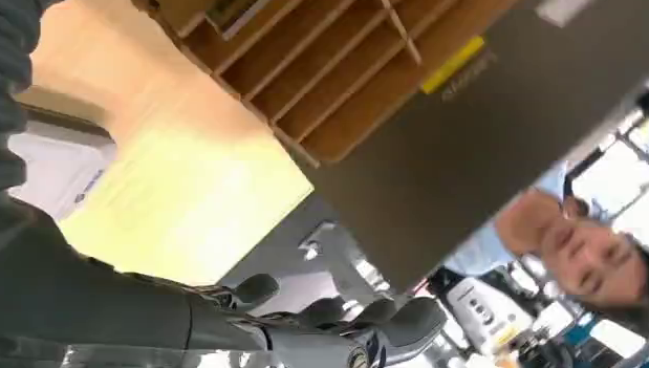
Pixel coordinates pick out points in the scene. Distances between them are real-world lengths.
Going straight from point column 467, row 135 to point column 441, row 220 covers 7.7 cm.
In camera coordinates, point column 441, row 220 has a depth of 36.1 cm.
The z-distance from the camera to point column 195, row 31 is 24.6 cm.
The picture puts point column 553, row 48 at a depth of 37.4 cm.
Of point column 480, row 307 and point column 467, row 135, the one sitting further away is point column 480, row 307.
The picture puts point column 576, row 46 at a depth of 36.5 cm.
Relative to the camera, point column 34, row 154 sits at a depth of 28.8 cm.
